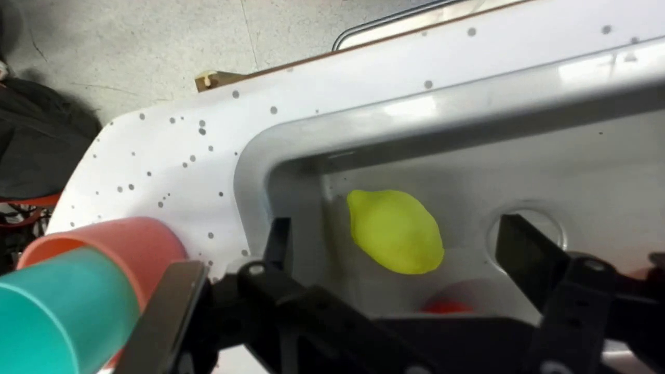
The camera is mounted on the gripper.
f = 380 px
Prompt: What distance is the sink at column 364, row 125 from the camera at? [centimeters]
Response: Approximately 15.4 cm.

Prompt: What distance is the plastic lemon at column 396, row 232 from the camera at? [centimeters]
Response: Approximately 18.8 cm.

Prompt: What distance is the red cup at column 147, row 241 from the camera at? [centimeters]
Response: Approximately 16.4 cm.

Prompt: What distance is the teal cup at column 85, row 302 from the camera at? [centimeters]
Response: Approximately 12.6 cm.

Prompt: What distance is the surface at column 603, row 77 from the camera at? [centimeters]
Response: Approximately 13.0 cm.

